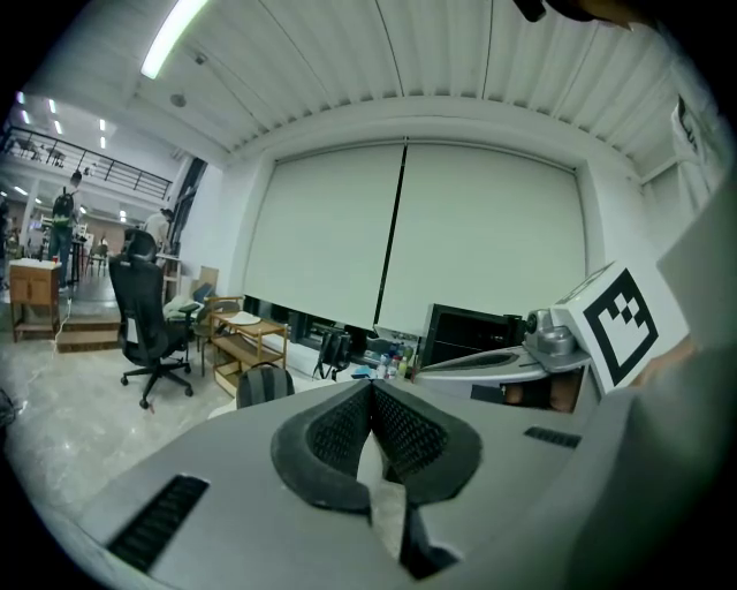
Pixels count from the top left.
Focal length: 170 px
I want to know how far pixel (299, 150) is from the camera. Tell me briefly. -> About 5.5 feet.
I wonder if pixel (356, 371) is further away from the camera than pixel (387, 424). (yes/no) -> yes
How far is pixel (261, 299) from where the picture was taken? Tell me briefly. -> Looks like 5.7 feet.
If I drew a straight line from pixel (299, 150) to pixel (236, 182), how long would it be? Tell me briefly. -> Roughly 3.4 feet in a straight line.
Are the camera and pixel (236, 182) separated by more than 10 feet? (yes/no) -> no
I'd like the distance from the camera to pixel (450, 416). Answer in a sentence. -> I'd say 0.2 feet.
